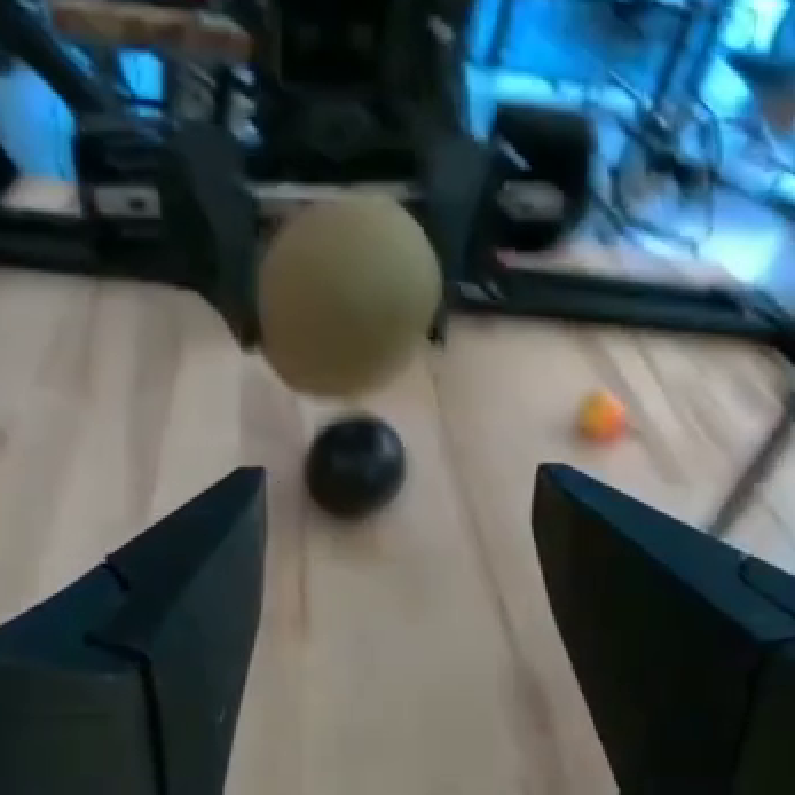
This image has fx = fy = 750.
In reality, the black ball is 0.055 meters wide.
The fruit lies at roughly 0.188 meters from the camera.
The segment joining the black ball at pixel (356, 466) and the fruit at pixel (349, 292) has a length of 0.231 meters.
